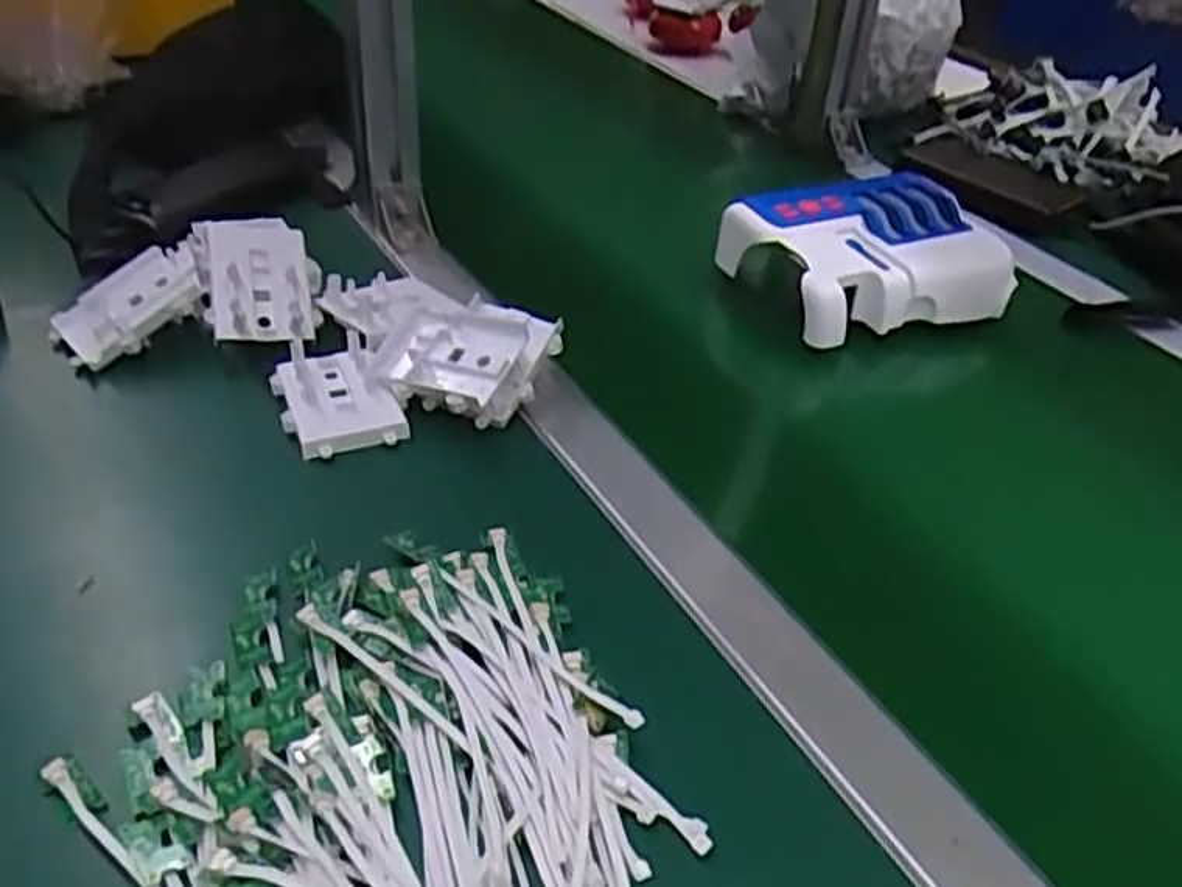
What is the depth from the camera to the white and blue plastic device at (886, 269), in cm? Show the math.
Opposite edges: (727, 275), (987, 229)
Physical size across the view: about 18.8 cm
Apparent size = sqrt((987 - 727)^2 + (275 - 229)^2) = 264 px
Focal length: about 980 px
Distance = focal length * physical size / apparent size = 980 * 18.8 / 264 = 69.8 cm
